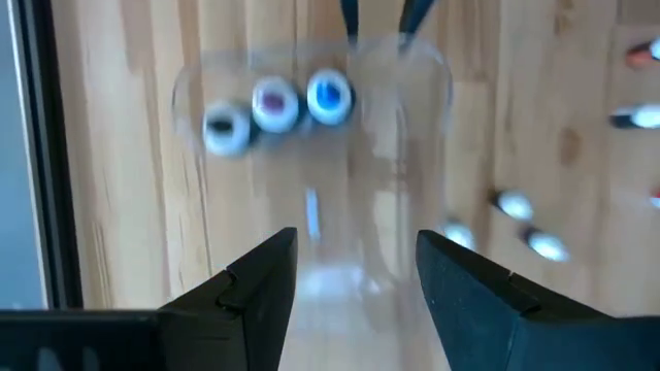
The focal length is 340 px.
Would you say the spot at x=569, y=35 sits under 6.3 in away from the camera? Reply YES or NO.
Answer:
NO
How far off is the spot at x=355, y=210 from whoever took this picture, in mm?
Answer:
311 mm
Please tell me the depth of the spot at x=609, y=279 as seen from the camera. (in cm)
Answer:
29.9 cm
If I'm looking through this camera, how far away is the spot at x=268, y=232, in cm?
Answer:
32.0 cm
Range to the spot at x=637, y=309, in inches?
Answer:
11.8 in
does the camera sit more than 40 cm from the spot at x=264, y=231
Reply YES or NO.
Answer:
NO
